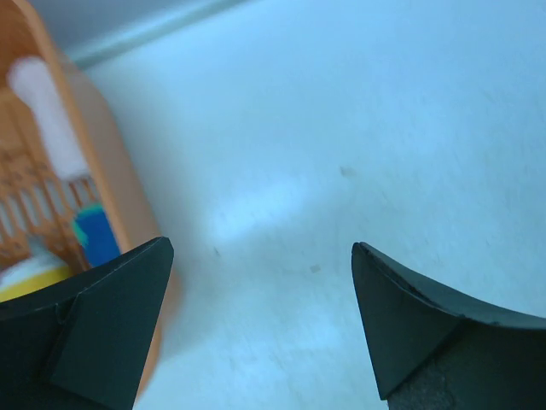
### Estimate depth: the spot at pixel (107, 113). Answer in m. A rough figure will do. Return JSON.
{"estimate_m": 0.41}

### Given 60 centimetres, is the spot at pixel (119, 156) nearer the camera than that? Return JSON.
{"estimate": true}

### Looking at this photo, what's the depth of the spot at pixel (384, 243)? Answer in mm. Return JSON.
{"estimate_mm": 429}

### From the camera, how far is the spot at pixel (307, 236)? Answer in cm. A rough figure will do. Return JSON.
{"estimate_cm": 43}

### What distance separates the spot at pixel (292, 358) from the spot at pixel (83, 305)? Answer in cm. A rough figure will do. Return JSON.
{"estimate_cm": 38}

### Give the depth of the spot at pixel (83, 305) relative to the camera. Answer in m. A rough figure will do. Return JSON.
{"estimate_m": 0.08}

